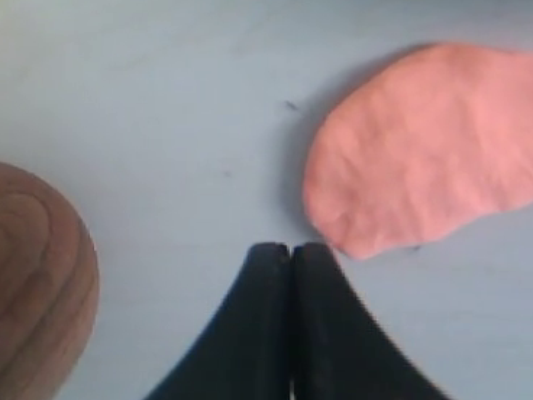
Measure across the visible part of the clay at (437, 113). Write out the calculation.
True size ≈ 4.5 cm
Edge pixels: (416, 50), (474, 219)
Size in pixels = sqrt((474 - 416)^2 + (219 - 50)^2) = 179 px
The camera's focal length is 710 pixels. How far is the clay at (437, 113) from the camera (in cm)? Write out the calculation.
Depth = focal length * true size / size in pixels = 710 * 4.5 / 179 = 17.8 cm
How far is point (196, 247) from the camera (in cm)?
21.3
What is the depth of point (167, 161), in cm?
20.7
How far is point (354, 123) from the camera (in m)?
0.18
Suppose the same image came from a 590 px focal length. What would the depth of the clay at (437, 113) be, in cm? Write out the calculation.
Depth = focal length * true size / size in pixels = 590 * 4.5 / 179 = 14.8 cm
